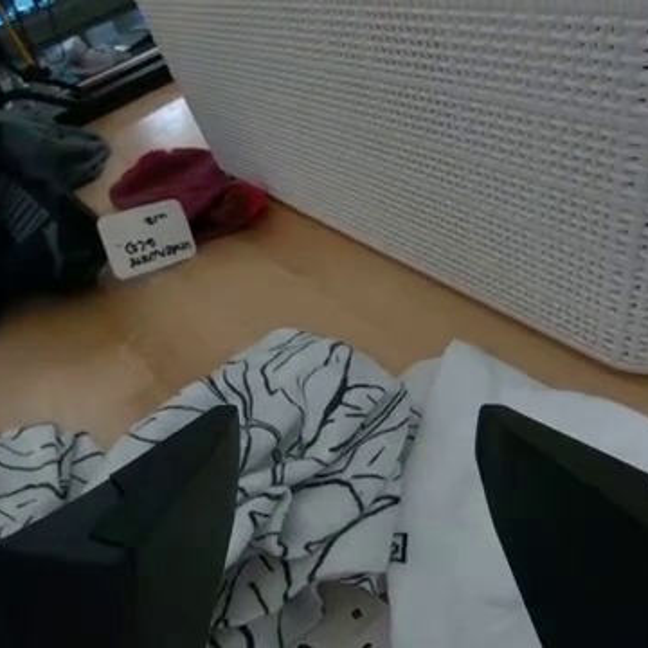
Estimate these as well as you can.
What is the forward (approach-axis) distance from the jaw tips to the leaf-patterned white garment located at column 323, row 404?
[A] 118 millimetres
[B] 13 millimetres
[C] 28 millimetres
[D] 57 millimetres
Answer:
[D] 57 millimetres
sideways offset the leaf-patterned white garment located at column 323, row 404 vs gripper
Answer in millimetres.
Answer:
5 millimetres left
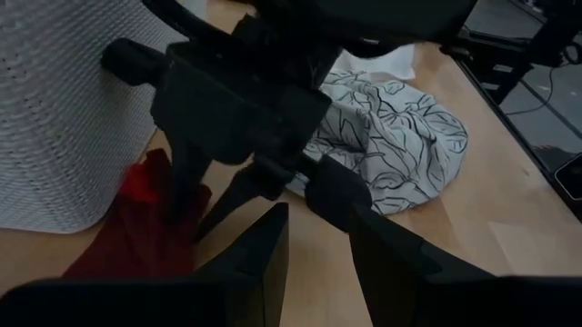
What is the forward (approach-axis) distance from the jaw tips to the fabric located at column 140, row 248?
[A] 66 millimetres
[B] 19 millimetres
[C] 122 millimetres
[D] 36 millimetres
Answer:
[A] 66 millimetres
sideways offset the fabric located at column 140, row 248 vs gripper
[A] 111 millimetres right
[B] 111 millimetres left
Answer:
[B] 111 millimetres left
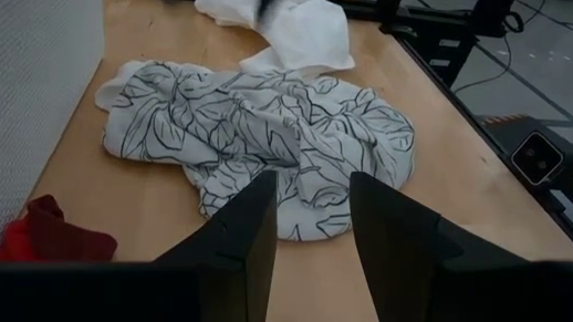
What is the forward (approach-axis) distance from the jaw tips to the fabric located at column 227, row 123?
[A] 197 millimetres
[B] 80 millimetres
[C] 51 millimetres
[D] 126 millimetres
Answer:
[A] 197 millimetres
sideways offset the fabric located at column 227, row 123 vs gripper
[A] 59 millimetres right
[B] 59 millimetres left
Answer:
[B] 59 millimetres left
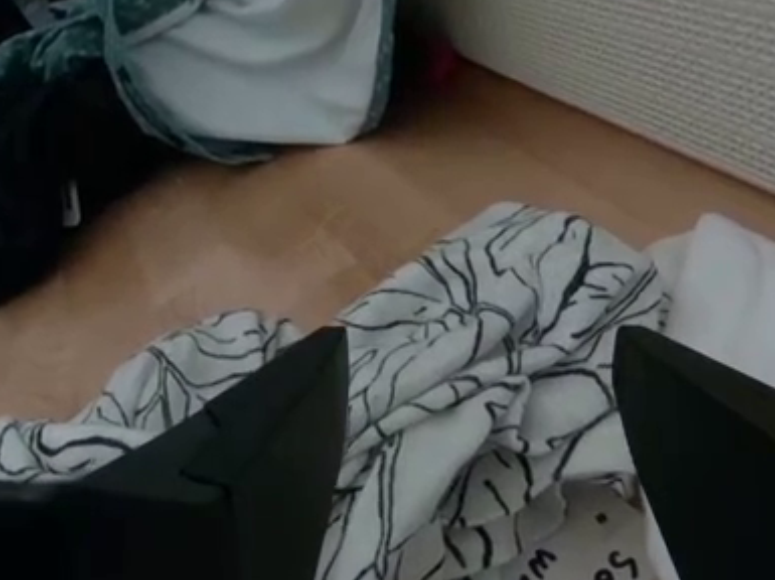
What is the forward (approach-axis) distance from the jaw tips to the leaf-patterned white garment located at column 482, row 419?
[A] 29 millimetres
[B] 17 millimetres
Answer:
[A] 29 millimetres
